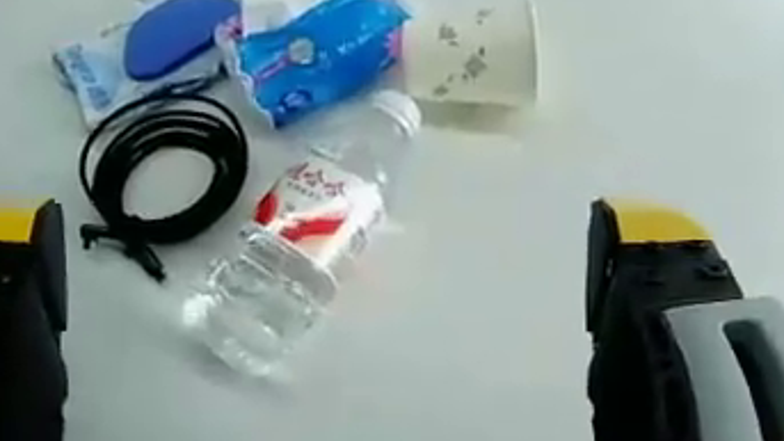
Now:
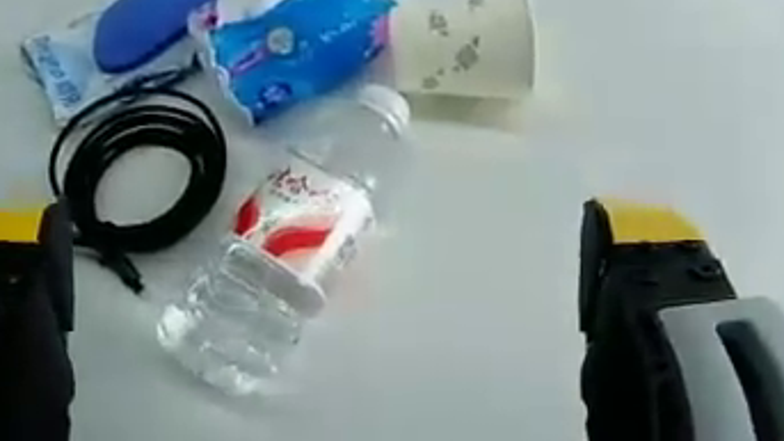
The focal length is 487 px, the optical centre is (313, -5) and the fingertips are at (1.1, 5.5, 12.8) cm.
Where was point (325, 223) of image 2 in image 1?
[338, 214]
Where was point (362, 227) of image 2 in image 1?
[373, 220]
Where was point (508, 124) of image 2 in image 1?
[514, 129]
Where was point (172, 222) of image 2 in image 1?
[194, 217]
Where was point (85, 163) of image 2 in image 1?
[113, 162]
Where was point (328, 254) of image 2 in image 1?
[340, 243]
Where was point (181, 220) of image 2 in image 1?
[203, 215]
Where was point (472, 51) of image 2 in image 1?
[479, 60]
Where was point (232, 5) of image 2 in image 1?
[256, 18]
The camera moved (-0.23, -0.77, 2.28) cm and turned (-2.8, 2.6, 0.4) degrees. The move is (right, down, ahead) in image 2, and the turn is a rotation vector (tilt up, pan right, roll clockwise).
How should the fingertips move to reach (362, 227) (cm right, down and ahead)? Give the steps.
Match in image 1: (373, 220)
Lens distortion: significant, but it mostly cancels in the depth
With the camera's turn undone = (373, 220) rotated by (2.8, -2.6, -0.4) degrees = (351, 190)
Disparity in y = 190 − 227 = -37 px
Pixels from centre = 190 − (-5) = 195 px
Depth = (focal length × move down − pixels from centre × move ahead) ÷ disparity = (487 × (-0.77) − 195 × 2.28) ÷ (-37) = (-374.99 − 444.6) ÷ (-37) = -819.59 ÷ (-37) = 22.2 cm
Right of the camera ≈ 2.4 cm
Down from the camera ≈ 11.6 cm
From the fingertips = (right, down, depth) − fingertips = (2.4, 11.6, 22.2) − (1.1, 5.5, 12.8) = (1.3, 6.1, 9.4) cm
Between the fingers? no
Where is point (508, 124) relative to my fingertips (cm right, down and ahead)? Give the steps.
Match in image 1: (514, 129)
Lens distortion: too large to triangulate
Depth ≈ 28.1 cm
Right of the camera ≈ 12.2 cm
Down from the camera ≈ 8.1 cm
From the fingertips = (right, down, depth) − fingertips = (12.2, 8.1, 28.1) − (1.1, 5.5, 12.8) = (11.1, 2.6, 15.3) cm
Between the fingers? no
